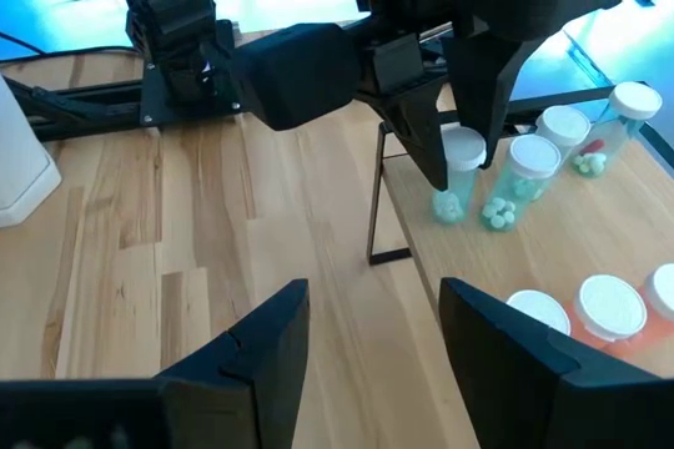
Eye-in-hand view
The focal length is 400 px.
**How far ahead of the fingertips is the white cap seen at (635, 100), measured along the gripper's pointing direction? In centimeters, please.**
16.0 cm

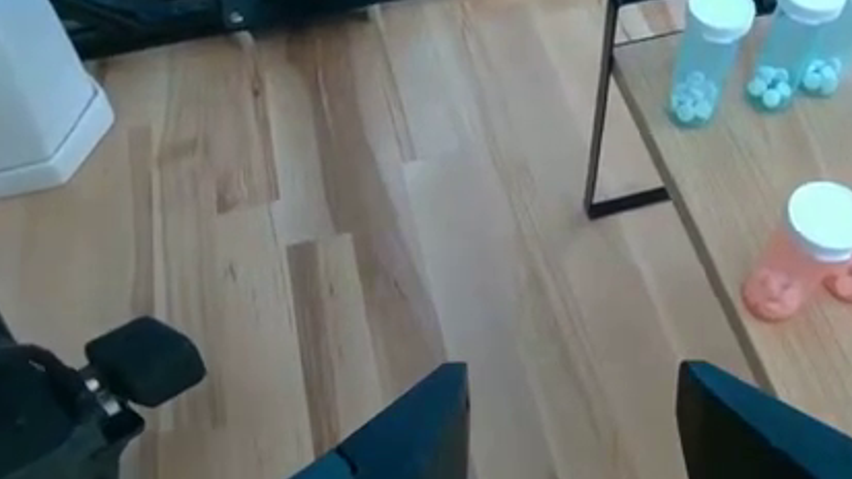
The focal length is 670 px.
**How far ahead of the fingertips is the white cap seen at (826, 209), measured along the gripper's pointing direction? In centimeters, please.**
11.5 cm

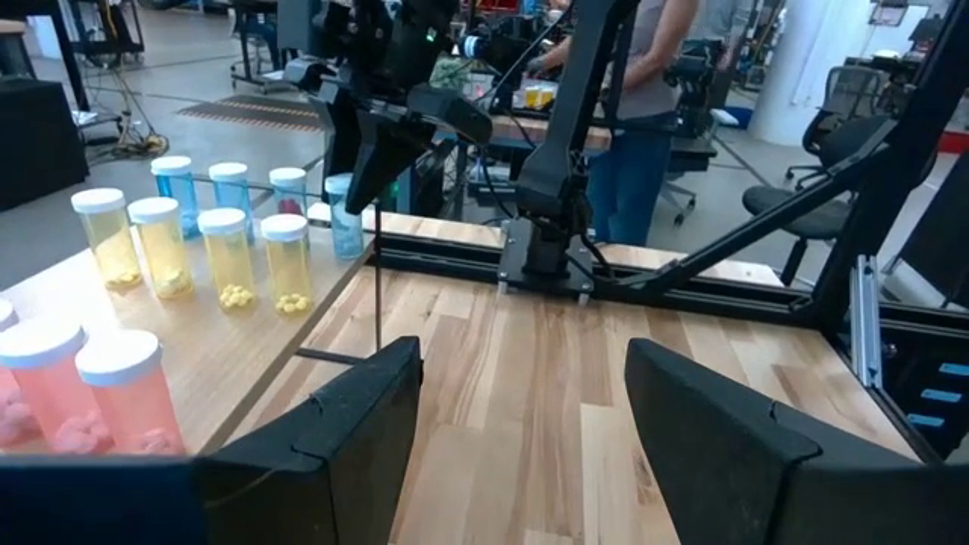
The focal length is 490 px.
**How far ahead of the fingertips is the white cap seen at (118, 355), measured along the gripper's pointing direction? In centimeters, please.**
6.6 cm

